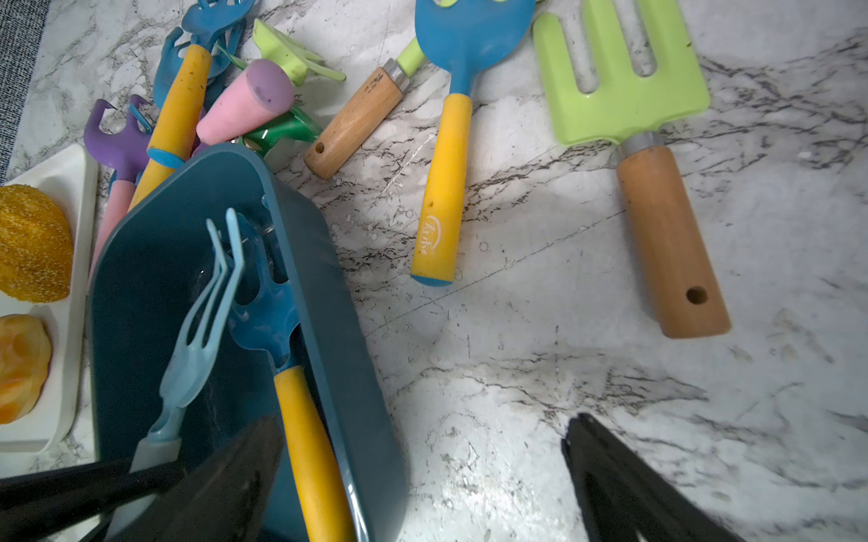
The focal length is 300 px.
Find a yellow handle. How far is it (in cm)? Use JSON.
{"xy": [435, 254], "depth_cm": 16.6}
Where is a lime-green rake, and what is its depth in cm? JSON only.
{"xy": [622, 114], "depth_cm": 16.0}
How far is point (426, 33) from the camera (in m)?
0.188
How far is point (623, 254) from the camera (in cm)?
15.7
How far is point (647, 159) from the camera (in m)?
0.142
